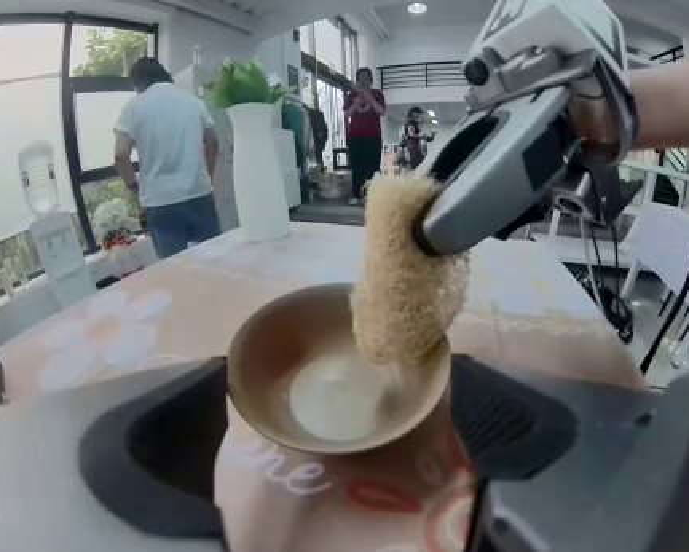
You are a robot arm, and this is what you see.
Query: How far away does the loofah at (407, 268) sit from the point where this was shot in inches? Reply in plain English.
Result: From the lens, the loofah at (407, 268) is about 4.6 inches away.
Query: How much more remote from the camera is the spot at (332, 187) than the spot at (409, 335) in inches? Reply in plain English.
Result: Depth-wise, the spot at (332, 187) exceeds the spot at (409, 335) by 123.4 inches.
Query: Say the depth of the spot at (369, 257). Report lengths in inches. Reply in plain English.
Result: From where the picture was taken, the spot at (369, 257) is about 4.7 inches away.
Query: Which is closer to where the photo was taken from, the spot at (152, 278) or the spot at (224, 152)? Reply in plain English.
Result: Looking at the spot at (152, 278) and the spot at (224, 152), the camera sits closer to the spot at (152, 278).
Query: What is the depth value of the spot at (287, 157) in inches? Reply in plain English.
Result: The z-distance from the camera to the spot at (287, 157) is 107.6 inches.
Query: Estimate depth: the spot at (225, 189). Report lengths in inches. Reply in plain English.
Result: In this image, the depth of the spot at (225, 189) is roughly 81.8 inches.
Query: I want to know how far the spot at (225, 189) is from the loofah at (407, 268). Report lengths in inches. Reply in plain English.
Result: A straight line from the spot at (225, 189) to the loofah at (407, 268) would be 95.7 inches long.
